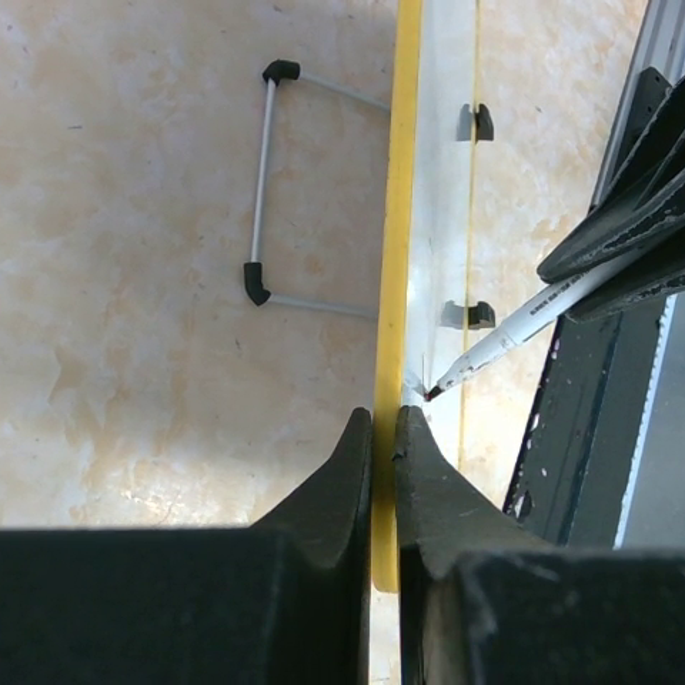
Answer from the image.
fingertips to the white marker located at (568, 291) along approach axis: 6cm.
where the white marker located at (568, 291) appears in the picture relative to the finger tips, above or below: Above.
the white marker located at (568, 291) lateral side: Right.
